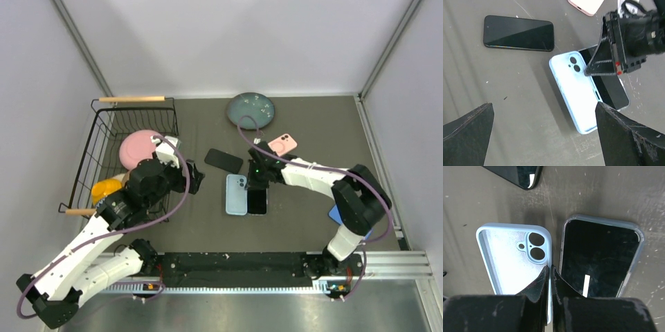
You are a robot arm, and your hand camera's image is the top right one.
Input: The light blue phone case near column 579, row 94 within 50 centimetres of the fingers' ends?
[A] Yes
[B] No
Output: A
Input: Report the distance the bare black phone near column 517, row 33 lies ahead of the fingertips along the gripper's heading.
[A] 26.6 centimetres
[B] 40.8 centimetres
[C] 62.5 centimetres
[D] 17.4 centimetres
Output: A
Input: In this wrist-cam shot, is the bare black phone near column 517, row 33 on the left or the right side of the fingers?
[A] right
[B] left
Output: B
